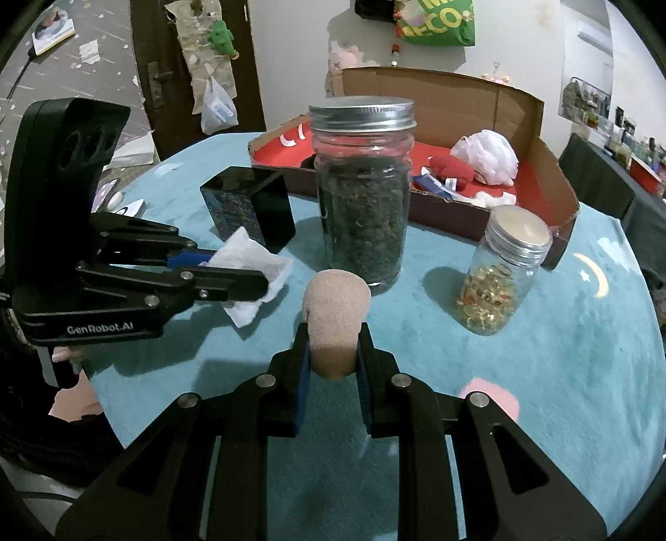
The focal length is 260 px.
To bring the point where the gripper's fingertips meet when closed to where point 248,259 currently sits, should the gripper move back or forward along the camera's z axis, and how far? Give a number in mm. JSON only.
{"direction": "forward", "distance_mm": 23}

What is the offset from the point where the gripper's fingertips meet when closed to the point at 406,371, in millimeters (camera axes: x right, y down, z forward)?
(43, 26, 8)

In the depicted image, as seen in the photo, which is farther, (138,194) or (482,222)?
(138,194)

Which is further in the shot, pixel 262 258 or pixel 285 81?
pixel 285 81

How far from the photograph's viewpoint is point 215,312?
179 millimetres

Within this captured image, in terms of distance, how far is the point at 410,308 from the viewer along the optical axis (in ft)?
0.56

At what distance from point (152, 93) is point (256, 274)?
1336 millimetres

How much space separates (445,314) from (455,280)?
3.5 centimetres

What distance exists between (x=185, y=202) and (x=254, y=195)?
0.21 m

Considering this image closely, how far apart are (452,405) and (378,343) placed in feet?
0.29

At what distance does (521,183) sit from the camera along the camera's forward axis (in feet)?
0.92

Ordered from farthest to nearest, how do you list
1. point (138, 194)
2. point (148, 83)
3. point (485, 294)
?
point (148, 83), point (138, 194), point (485, 294)

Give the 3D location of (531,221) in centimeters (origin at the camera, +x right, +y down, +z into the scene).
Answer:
(11.1, -2.4, 10.9)

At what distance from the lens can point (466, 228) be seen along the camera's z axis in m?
0.20

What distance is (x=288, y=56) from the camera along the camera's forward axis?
3.723ft

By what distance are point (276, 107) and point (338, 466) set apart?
179.8 centimetres

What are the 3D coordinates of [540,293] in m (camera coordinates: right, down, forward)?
(0.177, 0.023, 0.162)

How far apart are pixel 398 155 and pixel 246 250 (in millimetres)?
103

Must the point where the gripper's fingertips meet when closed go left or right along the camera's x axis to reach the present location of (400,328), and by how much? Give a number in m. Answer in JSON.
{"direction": "right", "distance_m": 0.044}

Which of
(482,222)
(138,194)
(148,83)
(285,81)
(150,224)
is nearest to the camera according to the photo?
(150,224)

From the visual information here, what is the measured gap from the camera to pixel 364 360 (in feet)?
0.28

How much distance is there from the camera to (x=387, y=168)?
4.63 inches

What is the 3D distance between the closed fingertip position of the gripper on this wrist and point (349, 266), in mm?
52

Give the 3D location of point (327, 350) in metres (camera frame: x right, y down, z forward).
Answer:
(-0.001, 0.033, 0.095)

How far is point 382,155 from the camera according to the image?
112 mm

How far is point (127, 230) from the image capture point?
5.44 inches
